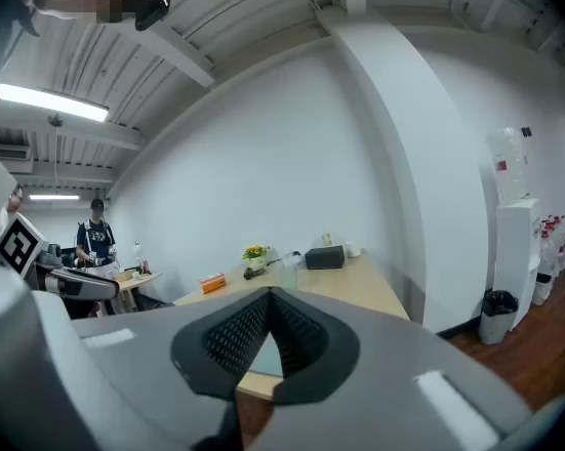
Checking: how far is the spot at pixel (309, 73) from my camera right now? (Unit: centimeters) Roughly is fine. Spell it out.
One hundred one centimetres.
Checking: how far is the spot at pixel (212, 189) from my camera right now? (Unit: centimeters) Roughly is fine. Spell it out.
One hundred forty centimetres.
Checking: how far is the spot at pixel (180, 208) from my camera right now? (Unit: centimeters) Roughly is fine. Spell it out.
One hundred fifty-four centimetres.
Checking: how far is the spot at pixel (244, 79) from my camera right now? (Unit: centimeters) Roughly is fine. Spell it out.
One hundred eleven centimetres.
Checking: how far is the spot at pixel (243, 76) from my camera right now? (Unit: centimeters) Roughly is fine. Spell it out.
One hundred six centimetres.
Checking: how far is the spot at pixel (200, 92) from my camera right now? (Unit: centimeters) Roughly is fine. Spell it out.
One hundred fourteen centimetres.
